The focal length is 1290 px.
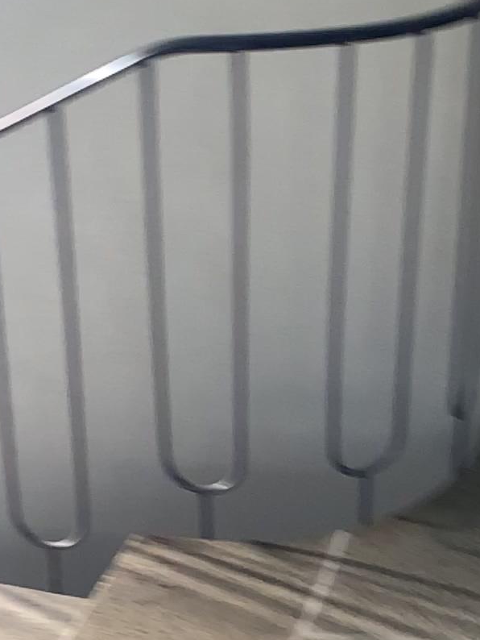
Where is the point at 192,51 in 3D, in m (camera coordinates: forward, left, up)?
(2.16, 0.08, 0.45)

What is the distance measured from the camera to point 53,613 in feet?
7.89

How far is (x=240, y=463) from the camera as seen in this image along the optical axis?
9.27 ft

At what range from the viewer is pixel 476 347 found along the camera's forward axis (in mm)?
2598

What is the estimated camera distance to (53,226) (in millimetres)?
2649

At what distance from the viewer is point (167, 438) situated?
2831 mm

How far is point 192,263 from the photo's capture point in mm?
2630

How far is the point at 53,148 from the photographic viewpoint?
8.44 feet

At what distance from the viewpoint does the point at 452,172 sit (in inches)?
96.2

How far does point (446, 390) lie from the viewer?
265 cm
